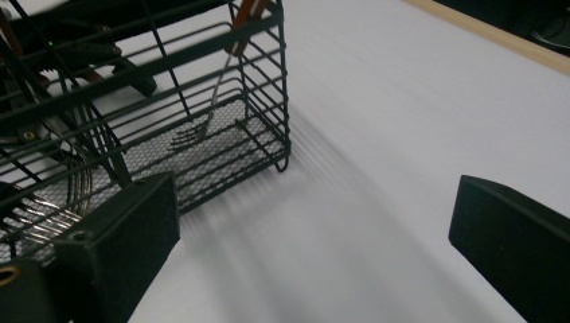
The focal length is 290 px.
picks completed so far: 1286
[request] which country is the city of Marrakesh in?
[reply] Marrakesh is in Morocco.
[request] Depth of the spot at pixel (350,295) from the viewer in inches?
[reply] 7.0 inches.
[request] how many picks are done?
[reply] 1286 picks are done so far.
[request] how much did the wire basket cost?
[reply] Can't tell the price from a photo.
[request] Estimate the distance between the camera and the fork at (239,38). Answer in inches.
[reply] 5.1 inches.
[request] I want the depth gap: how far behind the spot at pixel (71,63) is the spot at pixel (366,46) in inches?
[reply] 3.4 inches.
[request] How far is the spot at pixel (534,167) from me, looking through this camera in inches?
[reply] 9.0 inches.
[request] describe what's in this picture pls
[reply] A dark wire basket holding forks and other utensils sits on a white surface, with two black gripper fingers in the foreground.
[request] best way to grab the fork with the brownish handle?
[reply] Grip it by the handle and lift it straight up so the tines don't snag on the wire basket.
